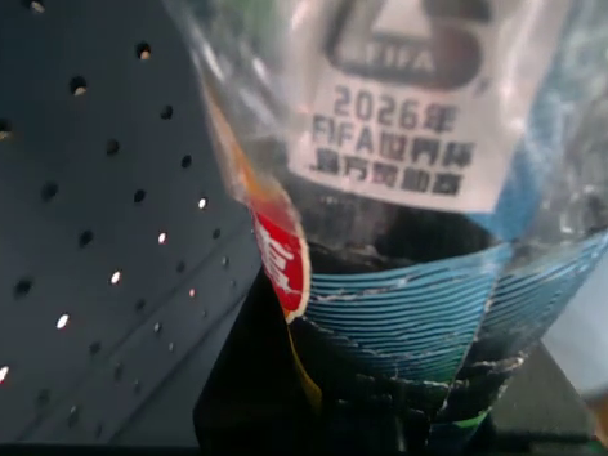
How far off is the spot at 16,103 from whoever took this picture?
12.0 cm
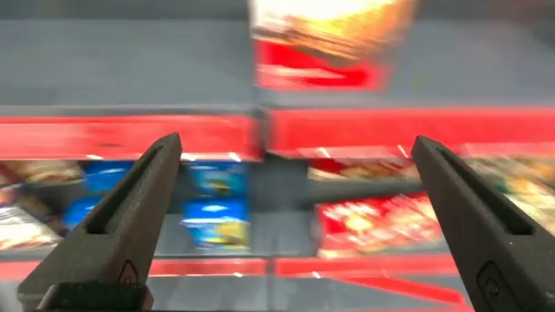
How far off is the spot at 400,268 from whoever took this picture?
62.8 cm
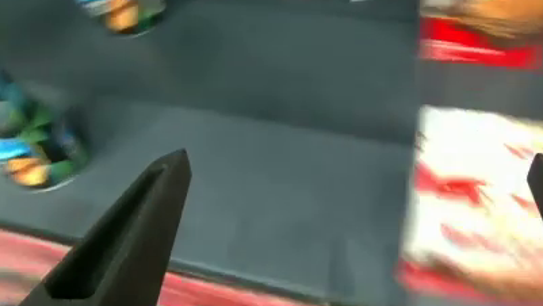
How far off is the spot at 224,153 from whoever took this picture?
39.0 cm
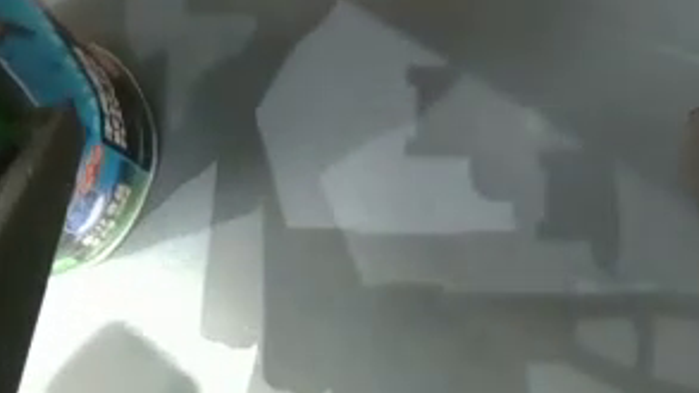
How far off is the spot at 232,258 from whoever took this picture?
22.0 cm
